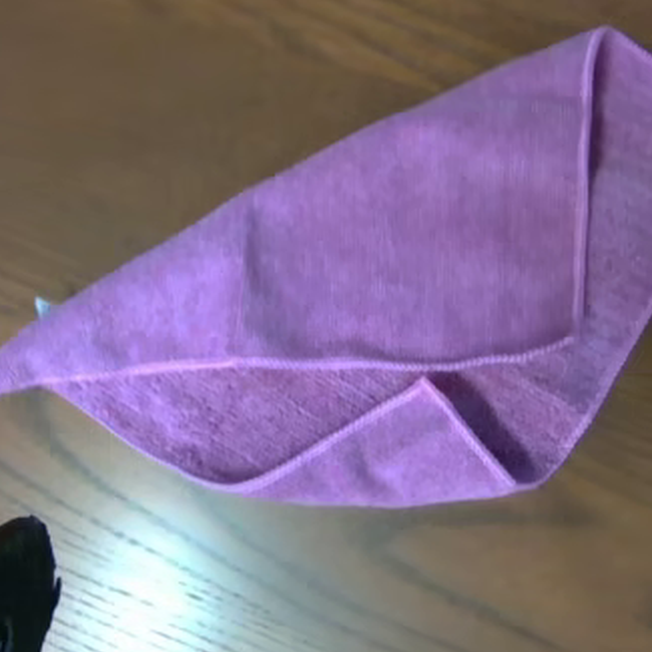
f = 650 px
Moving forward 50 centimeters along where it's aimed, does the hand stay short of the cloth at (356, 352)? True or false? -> False
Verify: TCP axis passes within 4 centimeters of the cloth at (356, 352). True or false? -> False
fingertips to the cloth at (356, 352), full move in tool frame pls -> Left by 0.6 centimeters, down by 6.5 centimeters, forward by 21.6 centimeters
